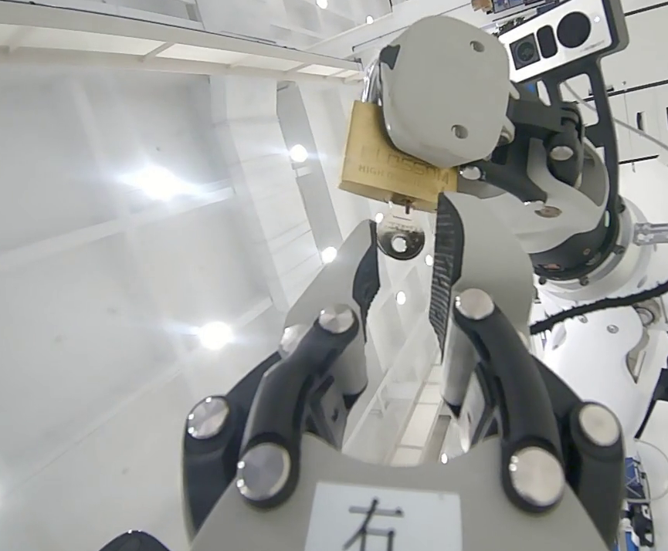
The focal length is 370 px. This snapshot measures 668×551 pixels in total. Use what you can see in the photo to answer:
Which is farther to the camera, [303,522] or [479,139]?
[479,139]

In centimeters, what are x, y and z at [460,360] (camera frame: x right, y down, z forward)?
(3.5, 2.3, 10.3)

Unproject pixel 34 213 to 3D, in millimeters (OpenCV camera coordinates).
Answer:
(-2101, -435, 2756)

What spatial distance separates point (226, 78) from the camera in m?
3.70

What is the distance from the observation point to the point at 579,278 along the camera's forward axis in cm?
27.2

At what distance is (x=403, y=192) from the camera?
0.15m

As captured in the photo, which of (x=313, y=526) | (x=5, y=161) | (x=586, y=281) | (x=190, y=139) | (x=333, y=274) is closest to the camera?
(x=313, y=526)

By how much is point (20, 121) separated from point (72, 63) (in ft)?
1.83

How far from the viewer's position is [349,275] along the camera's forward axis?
122 millimetres

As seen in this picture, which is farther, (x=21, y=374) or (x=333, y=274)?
(x=21, y=374)

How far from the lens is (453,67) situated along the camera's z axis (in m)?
0.14

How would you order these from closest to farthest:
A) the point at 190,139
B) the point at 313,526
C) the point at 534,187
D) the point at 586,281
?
the point at 313,526, the point at 534,187, the point at 586,281, the point at 190,139

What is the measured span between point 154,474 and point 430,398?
13.246 feet

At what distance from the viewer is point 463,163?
0.496 feet

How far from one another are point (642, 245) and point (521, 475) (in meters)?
0.28

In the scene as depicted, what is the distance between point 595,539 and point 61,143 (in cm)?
370.6

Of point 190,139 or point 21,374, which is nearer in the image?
point 21,374

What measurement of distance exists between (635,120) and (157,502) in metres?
4.35

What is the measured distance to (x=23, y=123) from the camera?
8.895 feet

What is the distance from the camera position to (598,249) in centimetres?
25.0

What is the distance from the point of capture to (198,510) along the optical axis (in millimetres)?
84

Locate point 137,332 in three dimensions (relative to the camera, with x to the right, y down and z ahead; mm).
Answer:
(-1586, 446, 3320)

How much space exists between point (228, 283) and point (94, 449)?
1741mm
